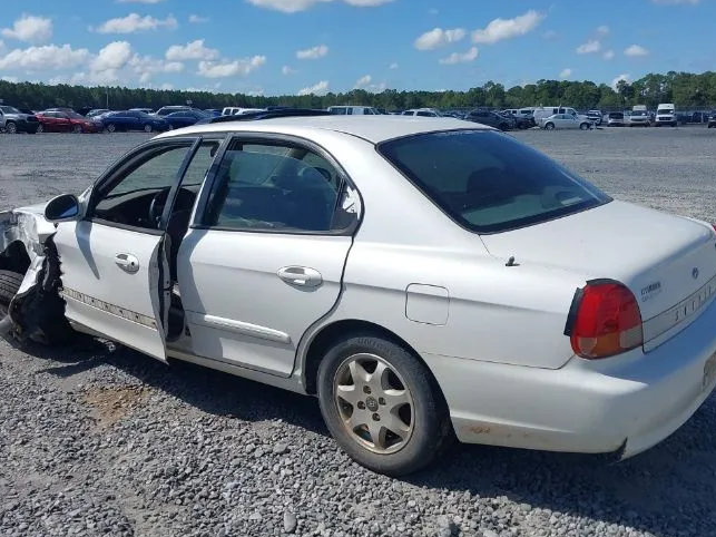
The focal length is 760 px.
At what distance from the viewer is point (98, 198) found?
489 centimetres

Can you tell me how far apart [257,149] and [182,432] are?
1610 mm

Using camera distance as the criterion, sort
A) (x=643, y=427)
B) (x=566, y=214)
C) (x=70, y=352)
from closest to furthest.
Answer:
(x=643, y=427) → (x=566, y=214) → (x=70, y=352)

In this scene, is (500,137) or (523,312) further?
(500,137)

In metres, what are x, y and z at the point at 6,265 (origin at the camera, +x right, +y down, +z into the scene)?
(-2.72, -0.02, 5.89)

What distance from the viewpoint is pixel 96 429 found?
14.0ft

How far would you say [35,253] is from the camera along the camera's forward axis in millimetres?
5308

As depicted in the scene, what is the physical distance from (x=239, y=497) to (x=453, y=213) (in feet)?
5.37

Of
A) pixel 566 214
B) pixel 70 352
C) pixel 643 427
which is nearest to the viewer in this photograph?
pixel 643 427

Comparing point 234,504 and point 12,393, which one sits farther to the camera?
point 12,393

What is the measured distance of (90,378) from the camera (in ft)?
16.4

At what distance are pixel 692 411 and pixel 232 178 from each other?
8.57 feet

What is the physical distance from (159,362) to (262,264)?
5.88 feet

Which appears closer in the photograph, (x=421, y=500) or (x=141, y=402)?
(x=421, y=500)

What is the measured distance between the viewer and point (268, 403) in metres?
4.51

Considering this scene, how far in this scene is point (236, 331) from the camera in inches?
158

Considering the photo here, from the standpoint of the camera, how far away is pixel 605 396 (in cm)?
293

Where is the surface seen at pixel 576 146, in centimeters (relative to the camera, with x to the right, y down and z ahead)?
(970, -542, 3383)

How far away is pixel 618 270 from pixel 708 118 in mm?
68407

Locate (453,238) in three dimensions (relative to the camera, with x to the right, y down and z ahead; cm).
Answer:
(42, -13, 332)

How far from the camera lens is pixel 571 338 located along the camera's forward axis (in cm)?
295

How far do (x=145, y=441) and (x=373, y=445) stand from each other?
4.26 feet

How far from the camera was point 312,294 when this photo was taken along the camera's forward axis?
3.63 metres
